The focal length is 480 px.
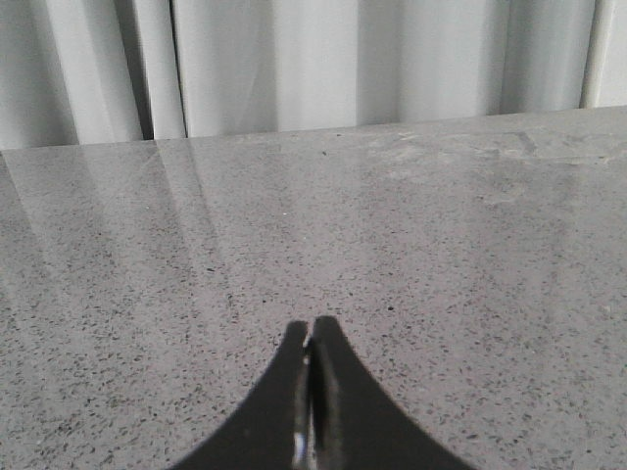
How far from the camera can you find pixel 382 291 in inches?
11.38

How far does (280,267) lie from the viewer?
323mm

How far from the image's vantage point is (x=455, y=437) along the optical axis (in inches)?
7.62

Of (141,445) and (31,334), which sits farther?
(31,334)

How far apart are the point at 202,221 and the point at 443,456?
35.5 cm

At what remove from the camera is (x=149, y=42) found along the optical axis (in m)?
0.597

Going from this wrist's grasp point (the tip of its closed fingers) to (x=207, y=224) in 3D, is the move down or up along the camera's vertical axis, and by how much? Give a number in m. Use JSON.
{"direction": "up", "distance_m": 0.031}

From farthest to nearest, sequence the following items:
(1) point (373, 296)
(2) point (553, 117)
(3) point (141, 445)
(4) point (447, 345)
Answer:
(2) point (553, 117) → (1) point (373, 296) → (4) point (447, 345) → (3) point (141, 445)

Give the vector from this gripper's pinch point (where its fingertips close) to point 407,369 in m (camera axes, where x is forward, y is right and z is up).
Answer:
(0.113, 0.043, -0.037)

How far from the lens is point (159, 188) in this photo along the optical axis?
1.578ft

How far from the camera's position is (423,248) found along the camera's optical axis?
1.096ft

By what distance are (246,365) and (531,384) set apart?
132 mm

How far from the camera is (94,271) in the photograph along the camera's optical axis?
0.336 metres

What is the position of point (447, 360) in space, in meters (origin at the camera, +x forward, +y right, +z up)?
(0.233, 0.066, -0.066)

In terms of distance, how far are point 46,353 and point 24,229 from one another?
193 mm

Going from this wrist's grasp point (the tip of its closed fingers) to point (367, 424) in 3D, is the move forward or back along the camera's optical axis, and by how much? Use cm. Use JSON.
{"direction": "back", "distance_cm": 4.6}

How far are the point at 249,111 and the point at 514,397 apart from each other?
524 millimetres

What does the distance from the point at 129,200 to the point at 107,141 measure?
24.2 cm

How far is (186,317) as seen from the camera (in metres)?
0.279

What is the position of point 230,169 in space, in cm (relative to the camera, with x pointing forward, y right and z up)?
(52.0, -8.6, 5.8)

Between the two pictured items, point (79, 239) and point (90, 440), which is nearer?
point (90, 440)

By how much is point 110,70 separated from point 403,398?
56.5 centimetres

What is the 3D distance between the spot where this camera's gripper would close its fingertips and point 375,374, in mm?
121

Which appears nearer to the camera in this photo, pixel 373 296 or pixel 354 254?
pixel 373 296

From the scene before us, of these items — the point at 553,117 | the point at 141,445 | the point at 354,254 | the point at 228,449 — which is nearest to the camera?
the point at 228,449

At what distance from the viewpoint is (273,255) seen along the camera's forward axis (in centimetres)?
33.9

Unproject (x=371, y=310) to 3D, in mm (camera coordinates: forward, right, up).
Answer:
(273, 35, -49)
